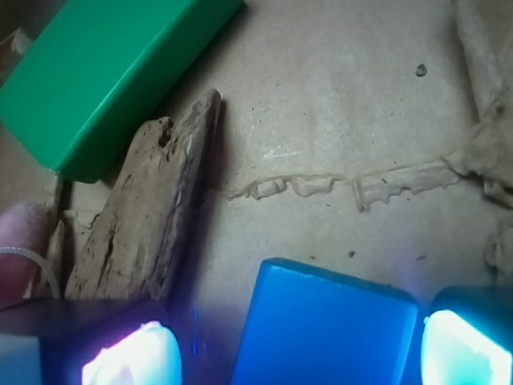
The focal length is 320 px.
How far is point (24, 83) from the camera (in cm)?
7.1
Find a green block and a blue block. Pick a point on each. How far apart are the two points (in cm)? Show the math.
Green block: pixel (127, 33), depth ≈ 6.8 cm
Blue block: pixel (328, 334), depth ≈ 5.6 cm
Difference in the image plane ≈ 7.3 cm
Depth difference = 6.8 - 5.6 = 1.2 cm
Distance = √(difference in the image plane² + depth difference²) = √(7.3² + 1.2²) = 7.4 cm
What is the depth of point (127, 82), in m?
0.068
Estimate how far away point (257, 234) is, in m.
0.075
